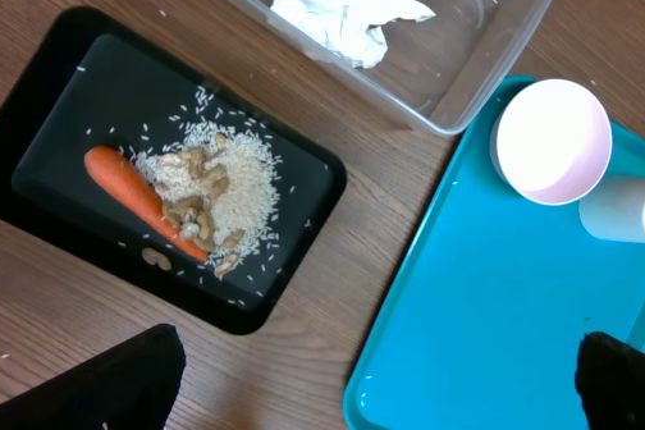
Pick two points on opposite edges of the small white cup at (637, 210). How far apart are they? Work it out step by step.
Real size: about 6.3 cm
Edge pixels: (634, 242), (640, 179)
Size in the image = sqrt((640 - 634)^2 + (242 - 179)^2) = 63 px
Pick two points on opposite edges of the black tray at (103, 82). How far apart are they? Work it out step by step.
Real size: about 19.9 cm
Edge pixels: (100, 266), (212, 81)
Size in the image = sqrt((212 - 100)^2 + (266 - 81)^2) = 216 px
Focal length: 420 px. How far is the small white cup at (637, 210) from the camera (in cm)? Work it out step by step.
Distance = focal length * real size / size in the image = 420 * 6.3 / 63 = 42.0 cm
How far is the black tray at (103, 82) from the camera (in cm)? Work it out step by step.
Distance = focal length * real size / size in the image = 420 * 19.9 / 216 = 38.7 cm
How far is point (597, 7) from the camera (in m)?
0.447
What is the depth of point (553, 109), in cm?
42.0
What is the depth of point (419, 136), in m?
0.425
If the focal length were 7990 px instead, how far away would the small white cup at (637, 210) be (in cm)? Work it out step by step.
Distance = focal length * real size / size in the image = 7990 * 6.3 / 63 = 799.0 cm
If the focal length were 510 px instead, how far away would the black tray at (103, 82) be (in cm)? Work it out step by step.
Distance = focal length * real size / size in the image = 510 * 19.9 / 216 = 47.0 cm
